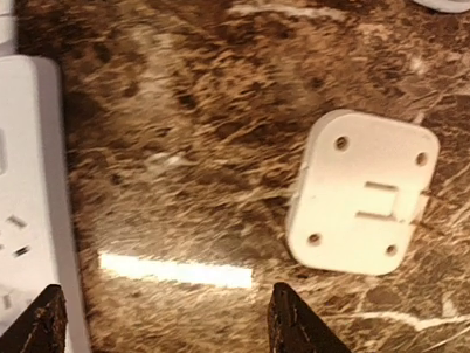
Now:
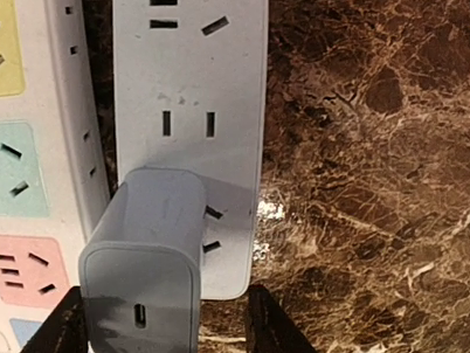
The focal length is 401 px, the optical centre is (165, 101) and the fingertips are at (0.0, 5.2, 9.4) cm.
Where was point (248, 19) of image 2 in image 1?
[40, 248]
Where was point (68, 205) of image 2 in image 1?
out of view
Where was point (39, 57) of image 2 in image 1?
out of view
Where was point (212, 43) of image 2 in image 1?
[22, 261]
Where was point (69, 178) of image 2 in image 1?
out of view
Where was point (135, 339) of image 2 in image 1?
out of view
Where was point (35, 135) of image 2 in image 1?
out of view
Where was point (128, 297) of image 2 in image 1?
out of view
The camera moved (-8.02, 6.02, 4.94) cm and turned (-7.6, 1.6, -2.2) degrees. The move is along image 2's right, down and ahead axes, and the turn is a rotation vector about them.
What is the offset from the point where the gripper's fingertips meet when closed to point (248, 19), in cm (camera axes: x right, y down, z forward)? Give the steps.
In image 1: (40, 248)
Lens distortion: significant, but it mostly cancels in the depth
With the camera's turn undone = (40, 248) rotated by (7.6, -1.6, 2.2) degrees = (28, 186)
Parallax in x = 28 − 248 = -220 px
Pixels from centre = 28 − 165 = -137 px
Depth = (focal length × move right − pixels from centre × move ahead) / parallax = (401 × (-8.02) − (-137) × 4.94) / (-220) = (-3216.02 − (-676.78)) / (-220) = -2539.24 / (-220) = 11.5 cm
Right of the camera = (x − centre x) × depth / focal length = (248 − 165) × 11.5 / 401 = 2.4 cm
Down from the camera = (y − centre y) × depth / focal length = (19 − 101) × 11.5 / 401 = -2.4 cm
Offset = (right, down, depth) − fingertips = (2.4, -2.4, 11.5) − (0.0, 5.2, 9.4) = (2.4, -7.6, 2.1) cm
If I closed now, would that point be between the fingertips? no
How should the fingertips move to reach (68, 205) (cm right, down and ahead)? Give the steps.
In image 1: out of view, so can't triangulate
Depth ≈ 12.4 cm
Right of the camera ≈ -3.1 cm
Down from the camera ≈ 3.4 cm
Offset = (right, down, depth) − fingertips = (-3.1, 3.4, 12.4) − (0.0, 5.2, 9.4) = (-3.1, -1.8, 3.0) cm
If I closed now, would that point be between the fingertips? no
